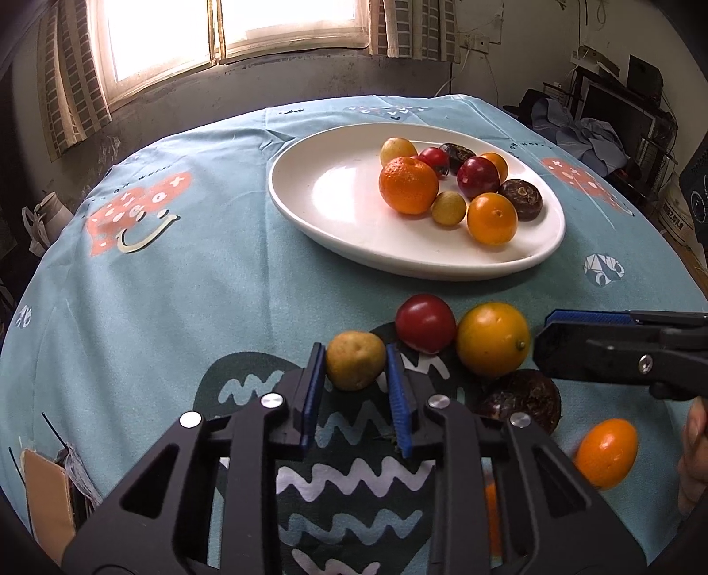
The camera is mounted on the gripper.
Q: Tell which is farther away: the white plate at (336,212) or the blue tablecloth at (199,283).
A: white plate
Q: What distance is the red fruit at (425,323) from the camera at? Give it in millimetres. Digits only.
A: 121
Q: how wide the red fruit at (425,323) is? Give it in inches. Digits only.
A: 1.2
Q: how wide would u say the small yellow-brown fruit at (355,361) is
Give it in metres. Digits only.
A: 0.025
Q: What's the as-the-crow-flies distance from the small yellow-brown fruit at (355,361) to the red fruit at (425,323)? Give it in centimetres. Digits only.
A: 3.8
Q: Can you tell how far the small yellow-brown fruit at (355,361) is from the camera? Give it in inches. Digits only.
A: 4.2
